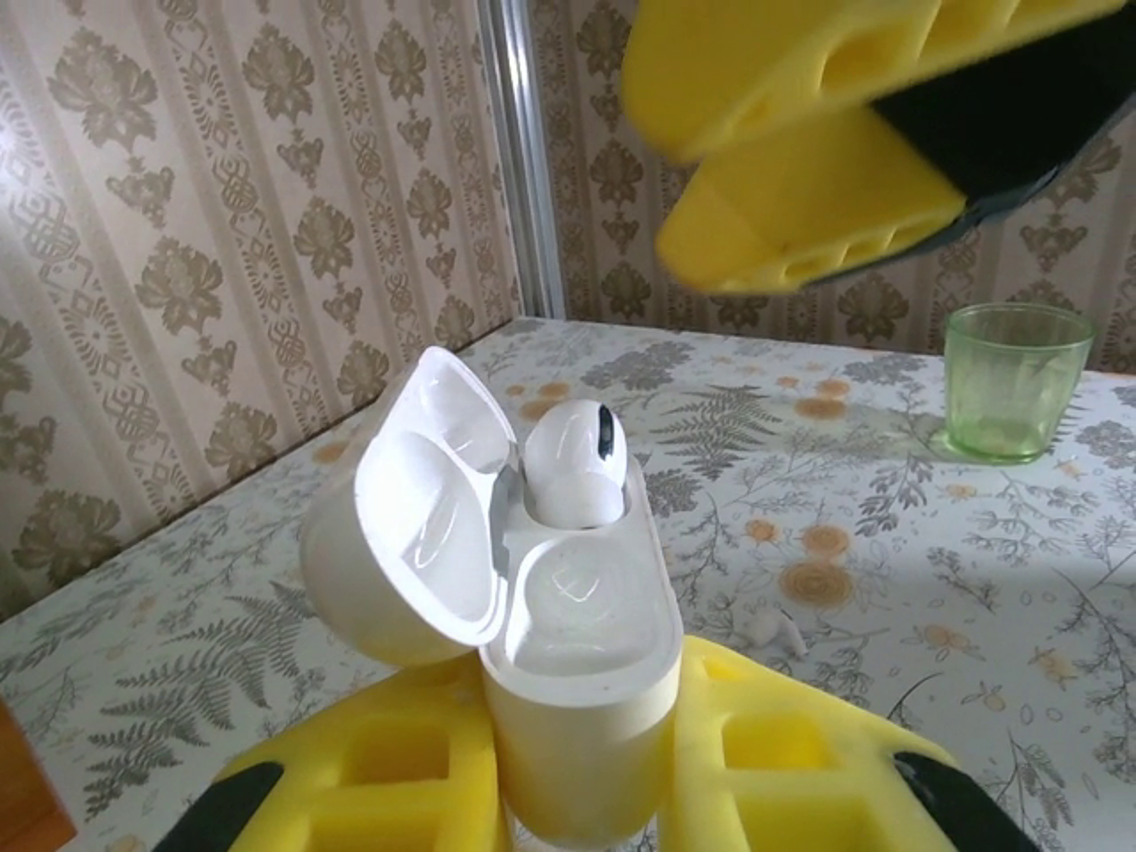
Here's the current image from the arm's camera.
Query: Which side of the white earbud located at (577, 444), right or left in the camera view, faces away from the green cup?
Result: Left.
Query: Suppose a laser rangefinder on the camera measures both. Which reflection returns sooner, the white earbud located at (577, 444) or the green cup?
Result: The white earbud.
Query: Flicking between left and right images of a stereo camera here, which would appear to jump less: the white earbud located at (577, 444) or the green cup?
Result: The green cup.
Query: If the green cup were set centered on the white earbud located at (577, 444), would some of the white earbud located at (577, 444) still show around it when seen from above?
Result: No.
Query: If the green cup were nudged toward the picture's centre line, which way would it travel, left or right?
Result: Left.
